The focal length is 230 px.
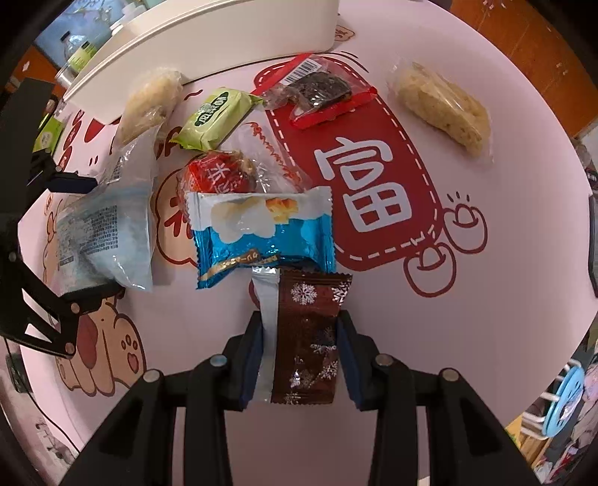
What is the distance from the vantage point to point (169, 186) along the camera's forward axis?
0.151 m

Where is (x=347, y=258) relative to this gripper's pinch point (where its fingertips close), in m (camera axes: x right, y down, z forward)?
(0.027, -0.036, 0.004)

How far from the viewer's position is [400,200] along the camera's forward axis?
136 mm

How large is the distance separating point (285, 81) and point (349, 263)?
16.8 centimetres

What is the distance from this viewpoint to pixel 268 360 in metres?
0.109

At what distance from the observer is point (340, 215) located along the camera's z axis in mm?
138

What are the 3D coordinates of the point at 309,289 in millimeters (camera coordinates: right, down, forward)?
(5, 16, 111)

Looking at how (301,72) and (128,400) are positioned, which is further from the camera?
(301,72)

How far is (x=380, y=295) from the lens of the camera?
0.422 feet

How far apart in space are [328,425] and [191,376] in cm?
10.3

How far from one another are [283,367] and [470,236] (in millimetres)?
150

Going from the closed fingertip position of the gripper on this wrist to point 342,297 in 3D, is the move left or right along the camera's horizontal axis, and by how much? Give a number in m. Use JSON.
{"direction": "right", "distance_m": 0.020}

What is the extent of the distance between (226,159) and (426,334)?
0.161 metres

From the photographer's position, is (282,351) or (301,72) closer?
(282,351)

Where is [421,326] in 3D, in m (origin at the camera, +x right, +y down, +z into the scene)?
(0.076, 0.043, 0.123)

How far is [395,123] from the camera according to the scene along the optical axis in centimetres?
14.6

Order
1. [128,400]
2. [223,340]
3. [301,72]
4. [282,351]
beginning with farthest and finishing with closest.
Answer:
[301,72]
[223,340]
[282,351]
[128,400]

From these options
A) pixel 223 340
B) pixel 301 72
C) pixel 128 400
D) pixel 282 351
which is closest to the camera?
pixel 128 400

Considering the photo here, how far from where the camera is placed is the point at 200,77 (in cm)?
16.8

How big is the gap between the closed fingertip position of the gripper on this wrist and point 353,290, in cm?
3.5

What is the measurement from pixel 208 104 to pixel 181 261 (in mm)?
126

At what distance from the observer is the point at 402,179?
0.455 ft

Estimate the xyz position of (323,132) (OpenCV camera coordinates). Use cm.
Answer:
(1.7, -9.1, 14.8)

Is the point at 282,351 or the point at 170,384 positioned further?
the point at 282,351

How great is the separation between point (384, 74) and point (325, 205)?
16.9cm

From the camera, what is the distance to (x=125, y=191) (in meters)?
0.122

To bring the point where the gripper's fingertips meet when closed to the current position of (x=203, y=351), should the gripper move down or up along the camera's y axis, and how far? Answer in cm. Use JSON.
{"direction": "down", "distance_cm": 2.5}
